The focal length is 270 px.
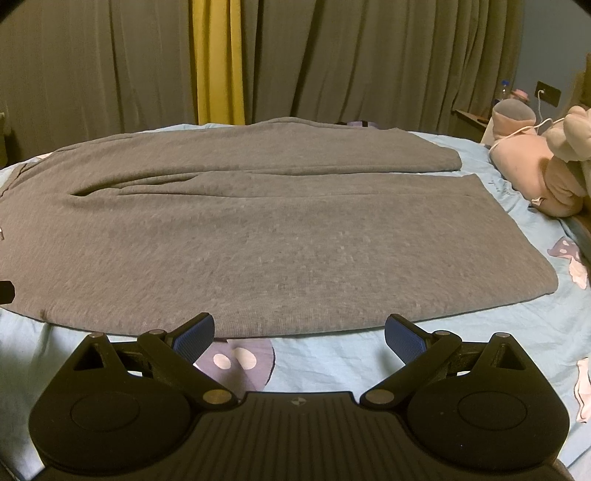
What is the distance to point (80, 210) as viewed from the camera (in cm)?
26.8

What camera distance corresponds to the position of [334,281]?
22.6 cm

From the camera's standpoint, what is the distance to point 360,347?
0.18 metres

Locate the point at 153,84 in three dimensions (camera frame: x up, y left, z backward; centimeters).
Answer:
(74.9, 64.6, -92.4)

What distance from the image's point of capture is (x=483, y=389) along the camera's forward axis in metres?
0.05

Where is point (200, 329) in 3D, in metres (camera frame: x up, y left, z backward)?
(-0.033, 0.043, -0.112)

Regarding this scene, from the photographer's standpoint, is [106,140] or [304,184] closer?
[304,184]

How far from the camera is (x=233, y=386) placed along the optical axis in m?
0.15

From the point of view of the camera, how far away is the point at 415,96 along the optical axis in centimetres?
108.2

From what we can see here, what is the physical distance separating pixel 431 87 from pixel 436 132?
0.25 metres

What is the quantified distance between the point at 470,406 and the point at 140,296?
22.9 cm

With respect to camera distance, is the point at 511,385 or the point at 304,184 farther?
the point at 304,184

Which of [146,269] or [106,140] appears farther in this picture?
[106,140]

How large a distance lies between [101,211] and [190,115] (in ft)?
3.23

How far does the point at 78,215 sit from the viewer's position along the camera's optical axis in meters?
0.26

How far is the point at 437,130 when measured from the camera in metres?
1.20

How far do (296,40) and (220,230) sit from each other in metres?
1.09

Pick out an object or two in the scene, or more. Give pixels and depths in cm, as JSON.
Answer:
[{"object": "sheet", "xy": [332, 359], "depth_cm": 17.5}]
